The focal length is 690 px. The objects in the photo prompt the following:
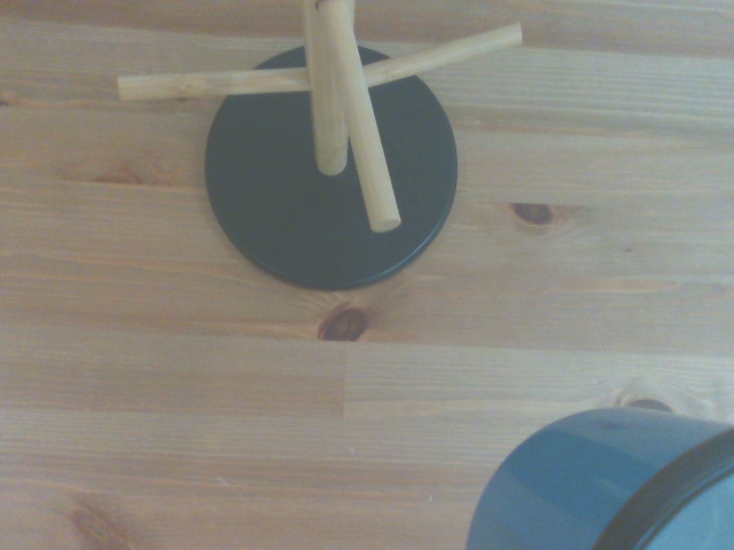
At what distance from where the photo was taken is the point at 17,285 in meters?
0.421

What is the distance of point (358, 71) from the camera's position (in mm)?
225

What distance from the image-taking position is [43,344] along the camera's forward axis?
0.415 metres

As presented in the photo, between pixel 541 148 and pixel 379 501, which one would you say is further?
pixel 541 148

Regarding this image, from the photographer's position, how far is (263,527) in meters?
0.404

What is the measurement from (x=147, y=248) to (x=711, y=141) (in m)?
0.369

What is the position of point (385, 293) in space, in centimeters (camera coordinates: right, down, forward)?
(1.1, 1.2, 43.0)

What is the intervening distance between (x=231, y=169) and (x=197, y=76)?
0.134m

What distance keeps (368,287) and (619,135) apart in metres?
0.193

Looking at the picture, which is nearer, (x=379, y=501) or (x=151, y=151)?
(x=379, y=501)

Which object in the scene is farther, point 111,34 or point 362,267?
point 111,34

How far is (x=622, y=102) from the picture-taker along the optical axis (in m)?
0.460

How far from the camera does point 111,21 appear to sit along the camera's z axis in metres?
0.451

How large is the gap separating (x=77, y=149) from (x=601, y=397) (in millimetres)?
358

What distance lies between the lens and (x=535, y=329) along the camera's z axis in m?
0.430

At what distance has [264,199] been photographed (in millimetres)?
420

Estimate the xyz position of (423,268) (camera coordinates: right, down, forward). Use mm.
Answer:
(35, -4, 434)

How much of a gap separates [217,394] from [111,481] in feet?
0.250

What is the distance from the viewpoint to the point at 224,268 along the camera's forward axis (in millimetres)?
428

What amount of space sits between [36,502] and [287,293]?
18.6 cm

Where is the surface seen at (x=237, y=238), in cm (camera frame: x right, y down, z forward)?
(-7.8, -2.2, 41.7)
